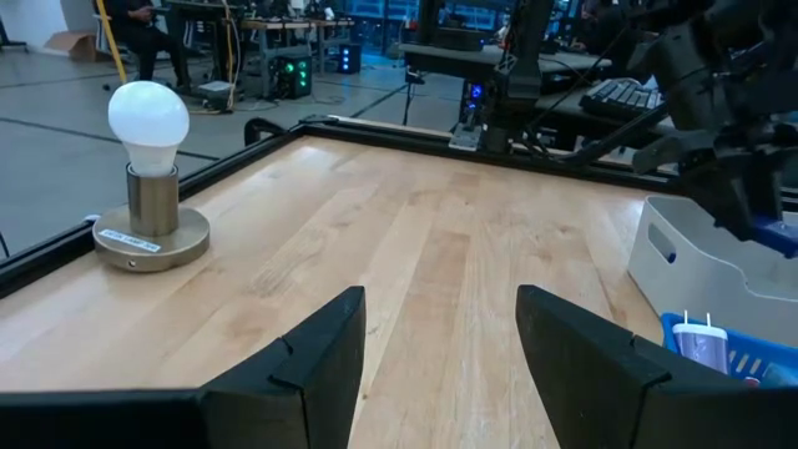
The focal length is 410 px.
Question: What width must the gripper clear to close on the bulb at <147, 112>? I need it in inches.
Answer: 2.2 in.

